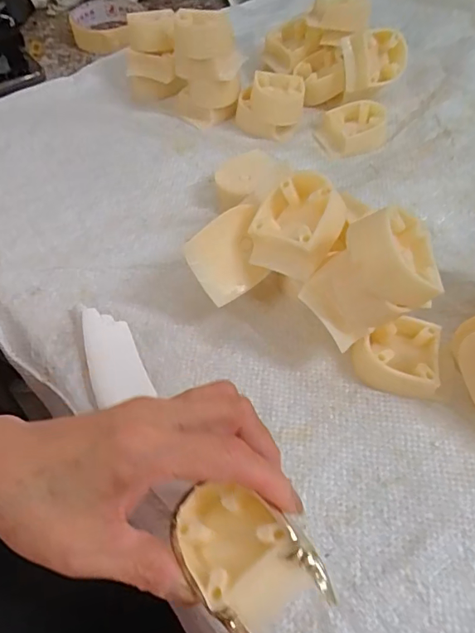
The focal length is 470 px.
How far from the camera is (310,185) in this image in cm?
28.3

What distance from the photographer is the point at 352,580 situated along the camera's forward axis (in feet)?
0.75

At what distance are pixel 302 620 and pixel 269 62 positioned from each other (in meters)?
0.51

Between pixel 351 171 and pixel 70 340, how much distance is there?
10.76 inches

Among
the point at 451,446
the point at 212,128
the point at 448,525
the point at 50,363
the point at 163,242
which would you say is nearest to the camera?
the point at 448,525

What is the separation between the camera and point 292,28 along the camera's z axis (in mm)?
499

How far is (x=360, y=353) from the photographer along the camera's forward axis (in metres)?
0.29

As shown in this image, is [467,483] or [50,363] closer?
[467,483]

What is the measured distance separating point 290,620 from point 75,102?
48.4 centimetres

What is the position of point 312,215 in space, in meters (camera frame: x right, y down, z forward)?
(0.044, -0.059, 0.280)

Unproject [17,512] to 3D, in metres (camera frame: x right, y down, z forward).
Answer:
(-0.085, 0.076, 0.181)

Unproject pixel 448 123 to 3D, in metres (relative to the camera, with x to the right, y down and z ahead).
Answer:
(0.190, -0.173, 0.430)

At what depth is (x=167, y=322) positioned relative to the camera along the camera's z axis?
32.7cm

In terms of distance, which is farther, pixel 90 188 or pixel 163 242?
pixel 90 188

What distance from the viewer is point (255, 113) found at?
1.468 feet

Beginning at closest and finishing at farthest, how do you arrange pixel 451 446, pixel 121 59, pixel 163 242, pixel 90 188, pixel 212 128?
1. pixel 451 446
2. pixel 163 242
3. pixel 90 188
4. pixel 212 128
5. pixel 121 59

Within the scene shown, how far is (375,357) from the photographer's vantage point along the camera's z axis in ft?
0.93

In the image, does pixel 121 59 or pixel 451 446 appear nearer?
pixel 451 446

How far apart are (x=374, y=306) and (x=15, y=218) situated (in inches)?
11.74

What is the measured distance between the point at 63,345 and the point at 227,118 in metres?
0.28

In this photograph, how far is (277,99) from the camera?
0.44 m

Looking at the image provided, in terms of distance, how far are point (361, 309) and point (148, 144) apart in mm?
285

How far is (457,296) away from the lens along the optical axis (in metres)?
0.34
